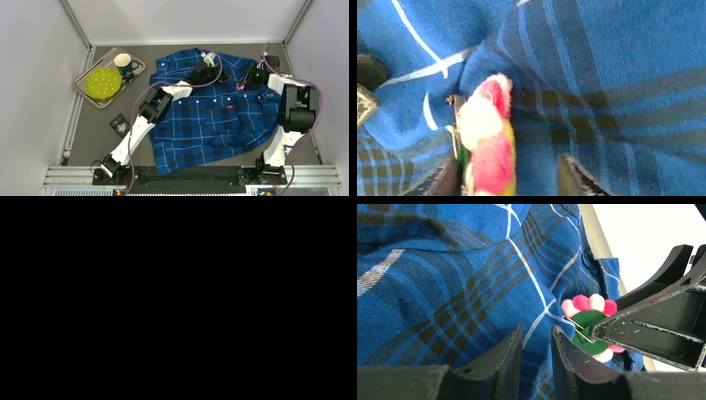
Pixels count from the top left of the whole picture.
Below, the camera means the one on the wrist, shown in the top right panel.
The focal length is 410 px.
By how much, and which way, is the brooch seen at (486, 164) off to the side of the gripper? 0.007 m to the left
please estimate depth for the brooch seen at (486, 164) 0.134 m
